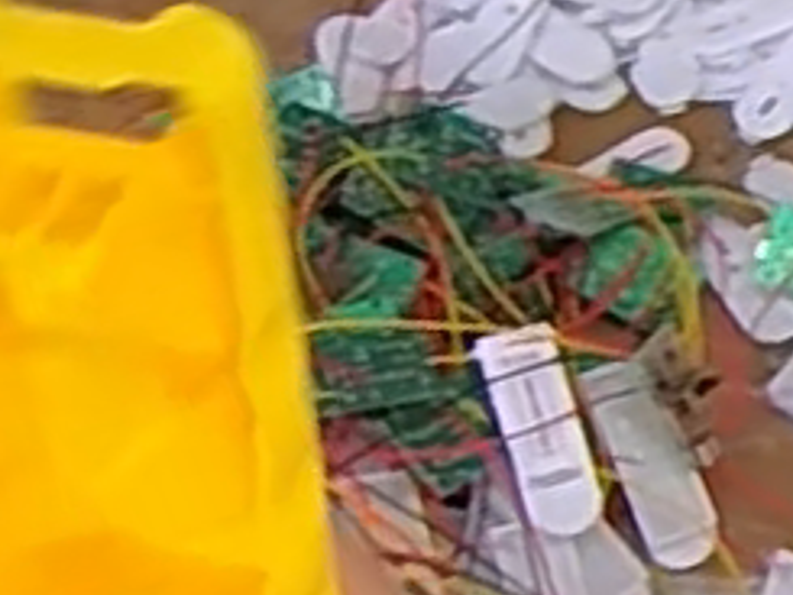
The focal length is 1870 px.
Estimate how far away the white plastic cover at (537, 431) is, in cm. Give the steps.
Opposite edges: (507, 330), (574, 537)
Physical size ≈ 5.7 cm
Size in the image = √((574 − 507)² + (537 − 330)²) = 218 px
Depth = focal length × physical size / size in the image = 1870 × 5.7 / 218 = 48.9 cm
